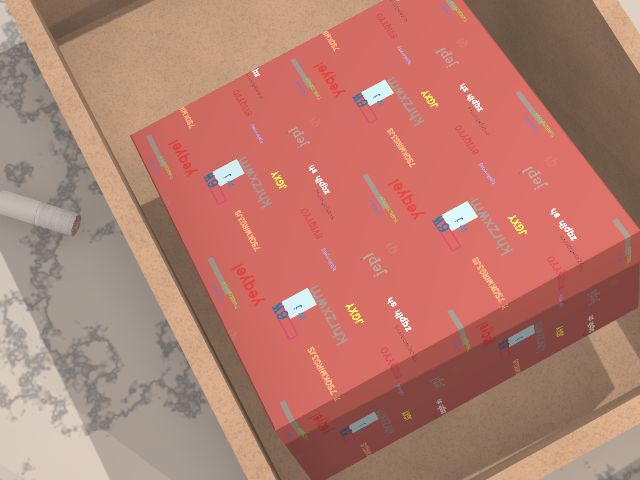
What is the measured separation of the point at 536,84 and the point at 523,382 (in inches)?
6.90

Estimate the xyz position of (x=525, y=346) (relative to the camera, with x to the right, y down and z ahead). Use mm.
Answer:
(104, 54, 589)

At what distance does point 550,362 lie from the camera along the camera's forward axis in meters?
0.687

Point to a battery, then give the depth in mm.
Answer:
(39,213), 698 mm

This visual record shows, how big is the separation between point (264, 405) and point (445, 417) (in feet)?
0.562

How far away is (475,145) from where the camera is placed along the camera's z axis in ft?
1.918

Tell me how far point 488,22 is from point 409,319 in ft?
0.805

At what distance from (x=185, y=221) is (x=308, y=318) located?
90 millimetres

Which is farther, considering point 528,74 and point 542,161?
point 528,74

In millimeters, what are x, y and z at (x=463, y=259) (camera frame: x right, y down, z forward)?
(68, 9, 555)

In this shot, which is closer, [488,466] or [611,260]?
[611,260]

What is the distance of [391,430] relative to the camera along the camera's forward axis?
1.955ft

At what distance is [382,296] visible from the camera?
55.5cm

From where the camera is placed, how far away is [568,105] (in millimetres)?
656

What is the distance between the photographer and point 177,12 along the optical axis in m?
0.741

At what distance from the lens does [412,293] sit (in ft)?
1.813

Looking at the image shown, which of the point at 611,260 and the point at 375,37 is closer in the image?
the point at 611,260

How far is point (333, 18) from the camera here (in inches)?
29.13
